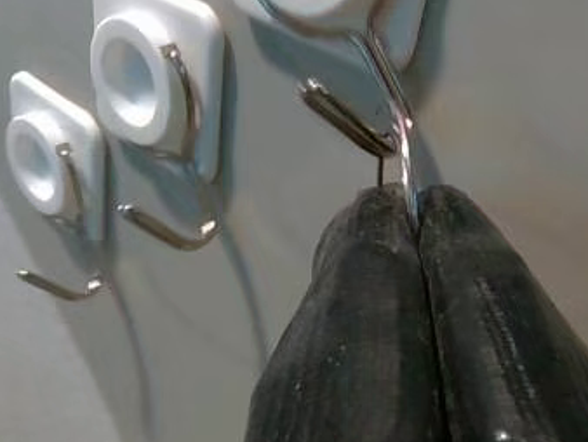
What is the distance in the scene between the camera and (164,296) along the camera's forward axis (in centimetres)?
18.8

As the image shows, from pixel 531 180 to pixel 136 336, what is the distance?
0.449ft

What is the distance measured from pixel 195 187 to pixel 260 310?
0.108ft

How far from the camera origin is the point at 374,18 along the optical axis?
0.11m

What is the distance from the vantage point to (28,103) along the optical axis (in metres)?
0.20

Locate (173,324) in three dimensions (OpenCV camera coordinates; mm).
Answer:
(-31, 27, 190)

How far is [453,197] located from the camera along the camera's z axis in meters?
0.09

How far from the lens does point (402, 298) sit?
0.07 meters

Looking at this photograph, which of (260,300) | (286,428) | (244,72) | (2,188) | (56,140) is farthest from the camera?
(2,188)

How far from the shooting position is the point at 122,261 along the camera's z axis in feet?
0.65

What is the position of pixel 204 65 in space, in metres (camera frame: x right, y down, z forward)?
(-0.018, -0.033, 0.146)

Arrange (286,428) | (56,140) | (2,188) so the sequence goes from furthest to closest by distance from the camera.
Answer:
(2,188), (56,140), (286,428)

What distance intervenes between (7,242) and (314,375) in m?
0.21

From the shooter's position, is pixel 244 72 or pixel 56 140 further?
pixel 56 140

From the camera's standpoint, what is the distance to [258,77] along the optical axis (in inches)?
5.49

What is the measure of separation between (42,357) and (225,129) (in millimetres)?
152

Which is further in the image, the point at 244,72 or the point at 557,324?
the point at 244,72

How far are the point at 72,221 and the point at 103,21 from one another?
6.9 centimetres

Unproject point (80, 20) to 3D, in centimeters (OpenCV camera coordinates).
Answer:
(-5.2, -5.0, 17.5)

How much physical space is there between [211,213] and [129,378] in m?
0.08

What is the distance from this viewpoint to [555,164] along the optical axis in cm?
9.9

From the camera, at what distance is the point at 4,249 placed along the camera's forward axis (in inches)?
10.14
